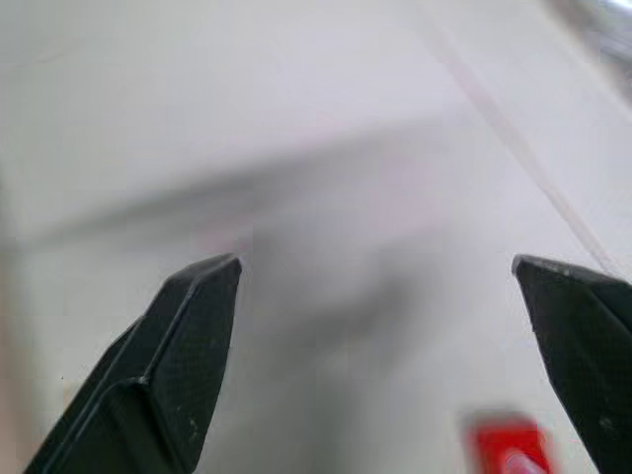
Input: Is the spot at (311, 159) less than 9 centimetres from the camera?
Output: No.
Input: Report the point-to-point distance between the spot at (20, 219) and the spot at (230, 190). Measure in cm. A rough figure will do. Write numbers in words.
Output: Eight centimetres.
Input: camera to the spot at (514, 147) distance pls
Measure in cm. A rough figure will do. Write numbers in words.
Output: Twenty-four centimetres.
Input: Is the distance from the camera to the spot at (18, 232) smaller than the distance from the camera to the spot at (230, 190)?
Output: Yes.
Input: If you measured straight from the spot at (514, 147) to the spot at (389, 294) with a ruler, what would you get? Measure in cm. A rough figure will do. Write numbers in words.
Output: Fifteen centimetres.
